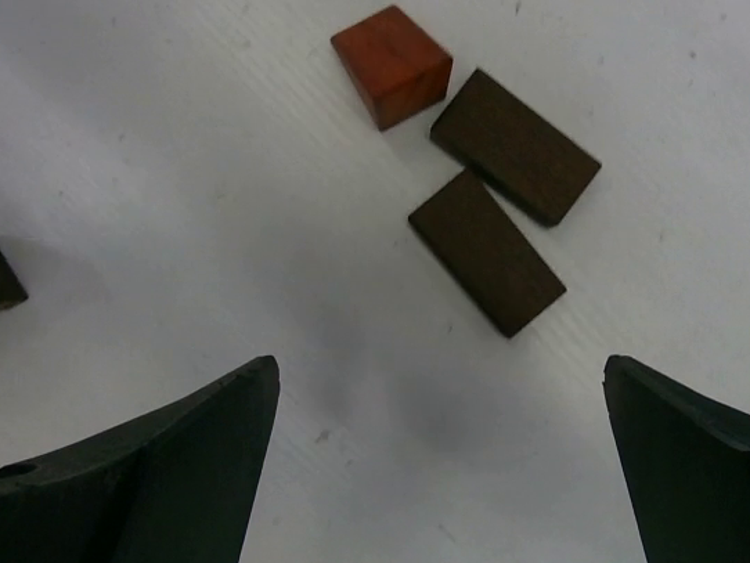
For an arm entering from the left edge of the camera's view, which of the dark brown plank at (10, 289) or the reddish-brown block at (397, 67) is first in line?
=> the dark brown plank
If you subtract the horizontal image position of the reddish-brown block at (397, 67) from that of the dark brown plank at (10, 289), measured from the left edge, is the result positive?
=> no
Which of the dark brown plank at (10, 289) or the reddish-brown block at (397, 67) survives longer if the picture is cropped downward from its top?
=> the dark brown plank
